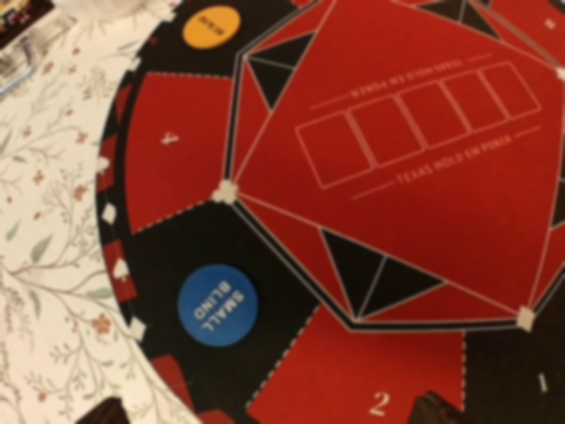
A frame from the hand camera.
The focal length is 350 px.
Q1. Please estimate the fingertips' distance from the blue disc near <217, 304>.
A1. 11.1 centimetres

